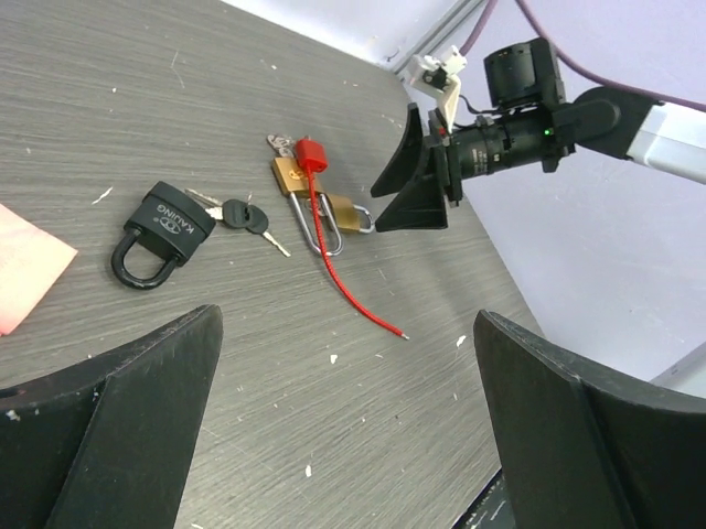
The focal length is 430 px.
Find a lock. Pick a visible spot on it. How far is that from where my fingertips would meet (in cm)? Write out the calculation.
Where the fingertips would meet: pixel (346, 315), depth ≈ 14.9 cm
Lock: pixel (170, 225), depth ≈ 33.1 cm
Forward = object depth - fingertip depth = 33.1 - 14.9 = 18.2 cm
Right of the fingertips ≈ -13.8 cm
Down from the fingertips ≈ -4.9 cm
Straight-line distance = sqrt(forward^2 + right^2 + down^2) = sqrt(18.2^2 + (-13.8)^2 + (-4.9)^2) = 23.4 cm
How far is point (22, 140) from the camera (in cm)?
31.3
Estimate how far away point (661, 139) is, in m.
0.388
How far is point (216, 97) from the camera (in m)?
0.486
